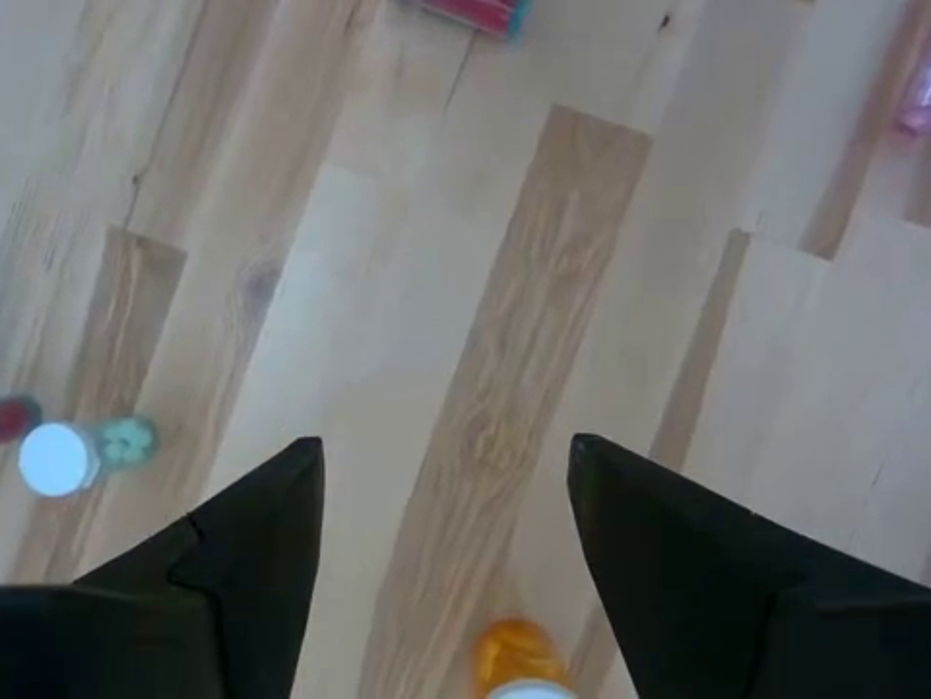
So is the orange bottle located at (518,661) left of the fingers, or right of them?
Right.
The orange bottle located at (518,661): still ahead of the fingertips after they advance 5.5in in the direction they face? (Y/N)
N.
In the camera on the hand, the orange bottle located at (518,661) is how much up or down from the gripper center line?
5.5in down.
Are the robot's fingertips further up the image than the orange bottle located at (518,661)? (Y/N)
Y.
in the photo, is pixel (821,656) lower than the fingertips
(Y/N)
Y.
